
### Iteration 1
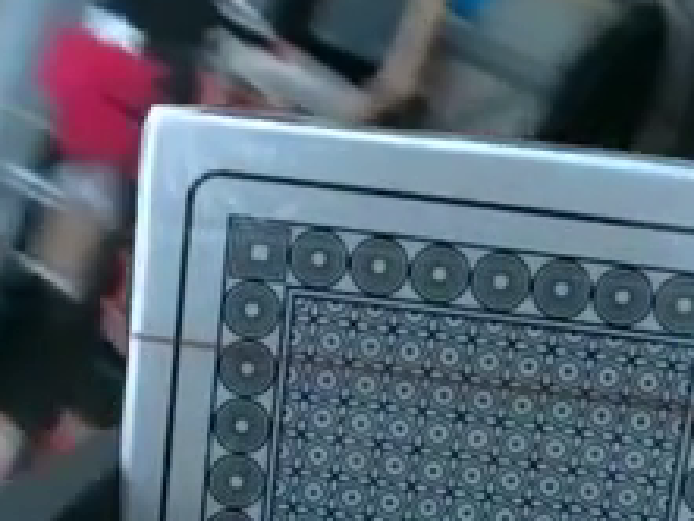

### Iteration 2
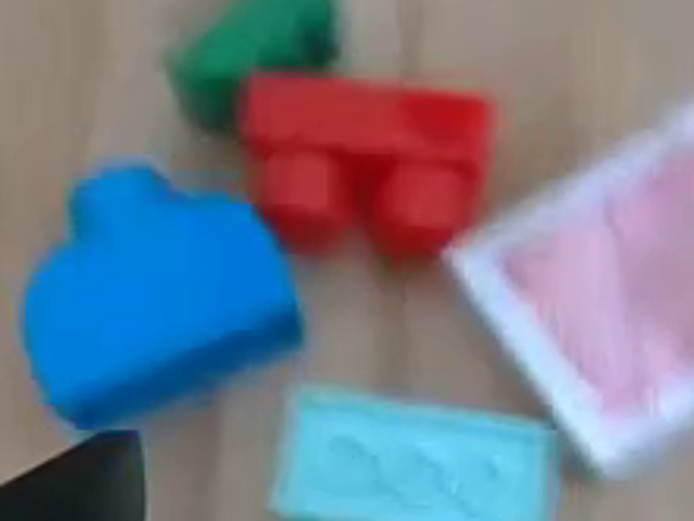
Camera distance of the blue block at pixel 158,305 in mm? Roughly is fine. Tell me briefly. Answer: I'd say 240 mm.
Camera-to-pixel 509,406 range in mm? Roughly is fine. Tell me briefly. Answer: Roughly 259 mm from the viewpoint.
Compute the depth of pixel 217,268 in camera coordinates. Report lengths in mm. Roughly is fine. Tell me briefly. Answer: I'd say 243 mm.
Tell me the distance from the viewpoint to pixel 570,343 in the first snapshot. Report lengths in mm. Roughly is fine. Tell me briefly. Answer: Roughly 94 mm.
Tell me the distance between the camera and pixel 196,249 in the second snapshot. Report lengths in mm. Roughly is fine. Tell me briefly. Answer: 245 mm or so.
